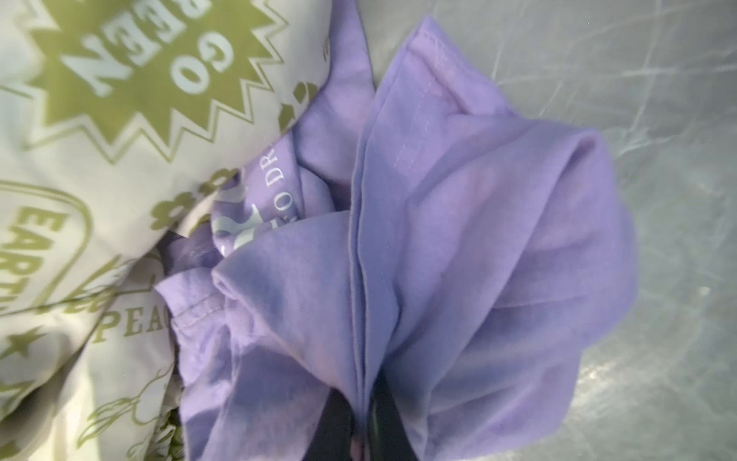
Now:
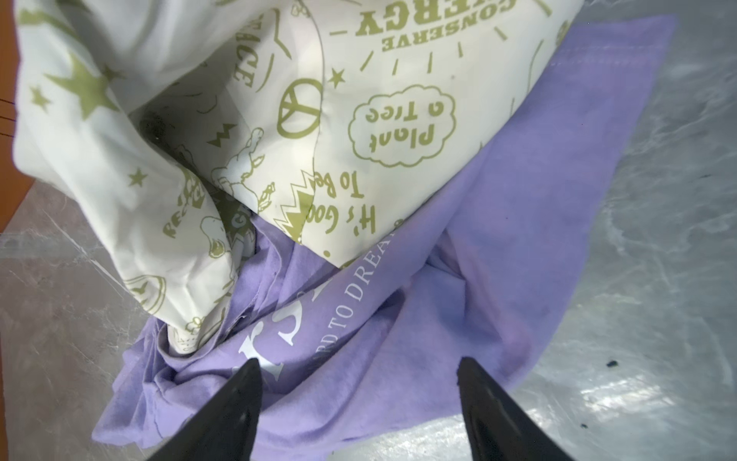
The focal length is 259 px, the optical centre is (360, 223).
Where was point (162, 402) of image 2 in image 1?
out of view
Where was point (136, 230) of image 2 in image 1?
out of view
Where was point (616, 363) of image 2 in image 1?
out of view
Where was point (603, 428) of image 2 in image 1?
out of view
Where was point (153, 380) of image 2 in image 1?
out of view
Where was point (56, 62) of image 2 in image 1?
out of view
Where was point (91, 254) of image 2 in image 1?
out of view
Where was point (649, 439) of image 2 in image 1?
out of view
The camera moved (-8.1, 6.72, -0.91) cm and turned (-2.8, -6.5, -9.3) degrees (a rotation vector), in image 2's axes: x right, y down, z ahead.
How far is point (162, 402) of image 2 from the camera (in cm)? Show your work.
Match in image 1: out of view, so can't triangulate
Estimated depth ≈ 17.9 cm
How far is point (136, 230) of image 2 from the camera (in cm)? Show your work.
Match in image 1: out of view, so can't triangulate
Estimated depth ≈ 10.2 cm
